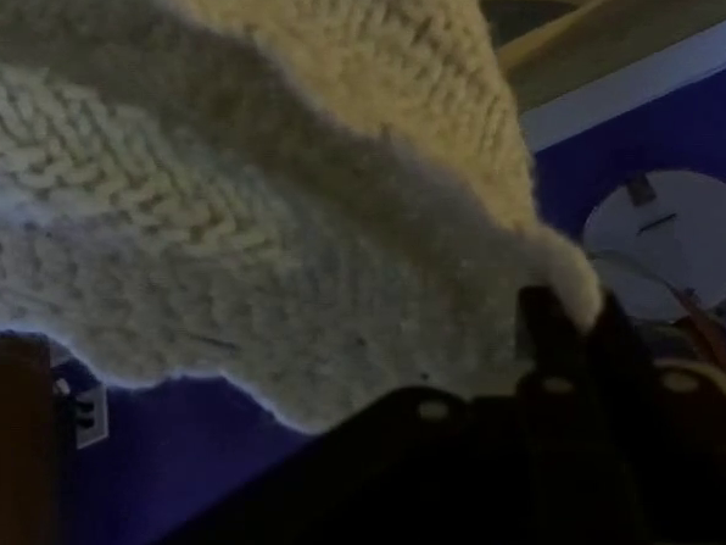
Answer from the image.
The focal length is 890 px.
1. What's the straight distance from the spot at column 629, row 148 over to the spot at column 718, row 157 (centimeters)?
about 17.4 centimeters
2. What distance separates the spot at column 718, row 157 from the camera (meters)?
about 1.680 meters
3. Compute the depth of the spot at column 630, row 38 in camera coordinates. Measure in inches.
about 67.9 inches
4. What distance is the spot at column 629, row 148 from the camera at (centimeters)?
about 176.9 centimeters
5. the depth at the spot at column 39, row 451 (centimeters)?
about 166.3 centimeters
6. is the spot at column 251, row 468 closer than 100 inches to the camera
yes
